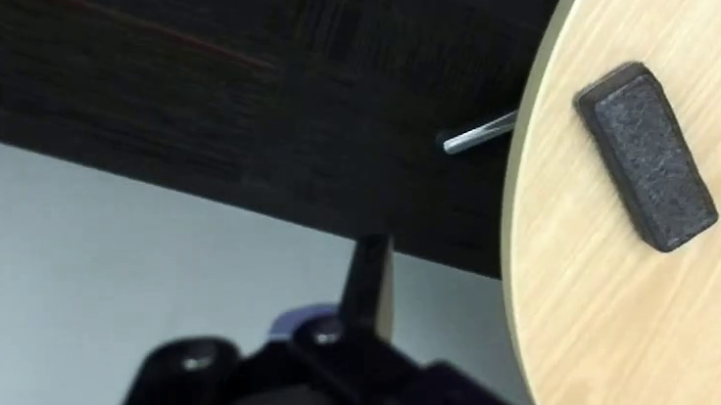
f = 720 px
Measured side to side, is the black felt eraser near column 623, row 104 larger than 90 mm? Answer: No
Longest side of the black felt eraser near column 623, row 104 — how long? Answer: About 129 mm
